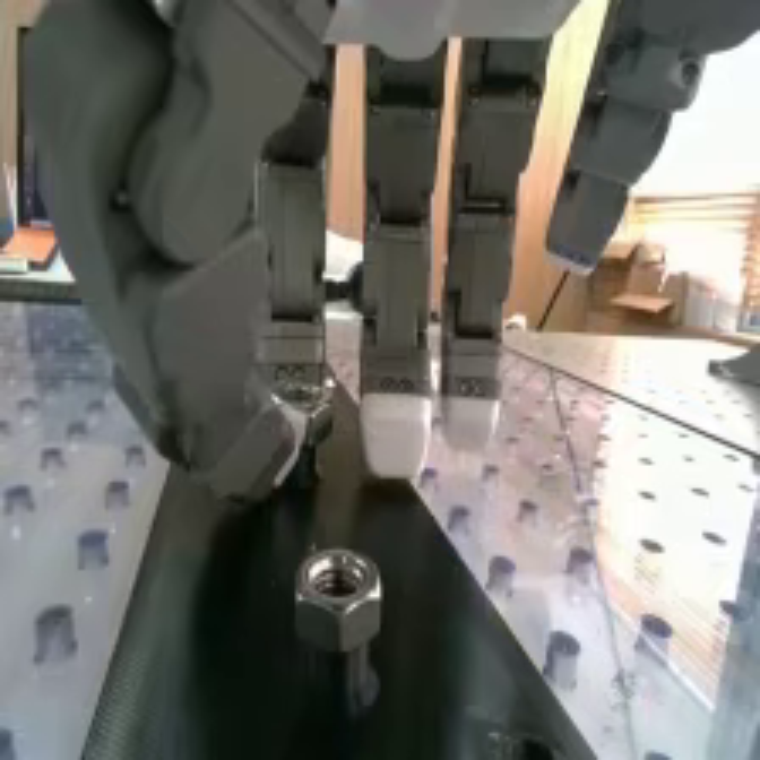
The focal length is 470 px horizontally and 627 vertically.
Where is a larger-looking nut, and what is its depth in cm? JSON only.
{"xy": [337, 592], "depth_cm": 7.3}
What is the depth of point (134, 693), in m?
0.069
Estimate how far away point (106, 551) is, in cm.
11.2
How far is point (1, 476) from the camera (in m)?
0.138
